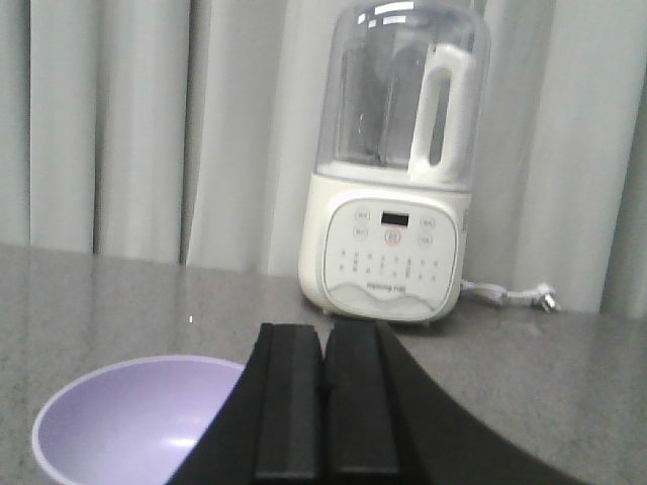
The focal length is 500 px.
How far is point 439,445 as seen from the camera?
0.07 meters

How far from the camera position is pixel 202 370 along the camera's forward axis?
13.37 inches

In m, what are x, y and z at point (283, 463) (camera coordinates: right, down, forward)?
(-0.005, 0.033, 0.071)

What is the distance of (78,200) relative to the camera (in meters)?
0.76

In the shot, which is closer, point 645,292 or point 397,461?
point 397,461

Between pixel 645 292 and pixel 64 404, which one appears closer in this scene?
pixel 64 404

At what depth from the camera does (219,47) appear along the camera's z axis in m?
0.72

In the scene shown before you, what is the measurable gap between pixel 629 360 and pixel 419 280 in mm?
266

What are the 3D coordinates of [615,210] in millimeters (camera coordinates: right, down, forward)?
(431, -24, 744)

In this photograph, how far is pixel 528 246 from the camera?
76.6cm

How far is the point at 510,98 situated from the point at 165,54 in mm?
503

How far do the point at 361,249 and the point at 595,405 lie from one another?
0.27m

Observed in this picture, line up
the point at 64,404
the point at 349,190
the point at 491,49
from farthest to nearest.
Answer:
the point at 491,49, the point at 349,190, the point at 64,404

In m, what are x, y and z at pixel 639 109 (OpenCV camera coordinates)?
(0.464, -0.172, 0.739)

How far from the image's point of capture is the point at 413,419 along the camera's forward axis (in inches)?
3.03

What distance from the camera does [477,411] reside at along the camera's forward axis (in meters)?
0.43

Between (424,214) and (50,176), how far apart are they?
55.4cm

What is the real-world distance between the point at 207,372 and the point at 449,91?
421 mm

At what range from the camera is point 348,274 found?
0.57 metres

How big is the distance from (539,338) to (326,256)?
0.29 metres

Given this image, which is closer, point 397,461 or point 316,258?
point 397,461

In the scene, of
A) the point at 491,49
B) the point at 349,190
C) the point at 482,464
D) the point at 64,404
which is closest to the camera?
the point at 482,464

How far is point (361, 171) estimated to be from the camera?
594mm
